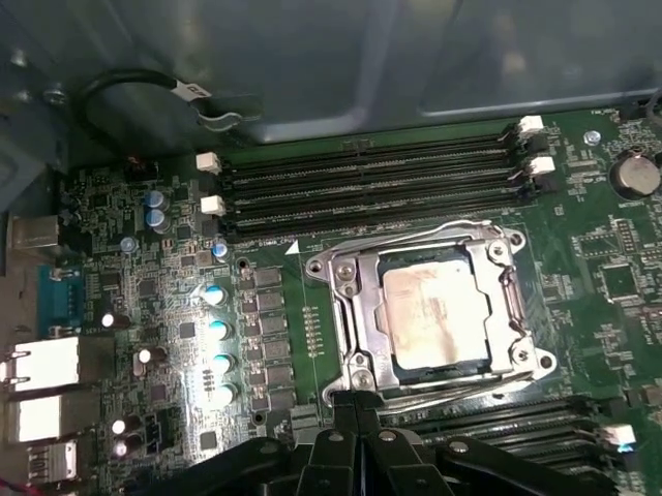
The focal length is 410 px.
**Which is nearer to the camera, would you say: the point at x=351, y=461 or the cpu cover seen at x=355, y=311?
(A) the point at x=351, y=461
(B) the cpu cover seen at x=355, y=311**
A

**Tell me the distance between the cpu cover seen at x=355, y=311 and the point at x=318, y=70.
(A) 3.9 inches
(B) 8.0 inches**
A

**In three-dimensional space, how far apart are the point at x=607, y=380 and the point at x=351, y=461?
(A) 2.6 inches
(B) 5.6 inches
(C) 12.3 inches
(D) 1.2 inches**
B

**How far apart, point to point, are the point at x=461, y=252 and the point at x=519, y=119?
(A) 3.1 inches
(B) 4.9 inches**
A

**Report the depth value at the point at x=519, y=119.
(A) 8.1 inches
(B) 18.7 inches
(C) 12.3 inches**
A

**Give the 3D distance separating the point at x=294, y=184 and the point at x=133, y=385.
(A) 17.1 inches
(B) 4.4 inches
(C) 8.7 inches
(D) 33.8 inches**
B

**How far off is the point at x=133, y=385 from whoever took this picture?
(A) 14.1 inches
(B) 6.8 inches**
B

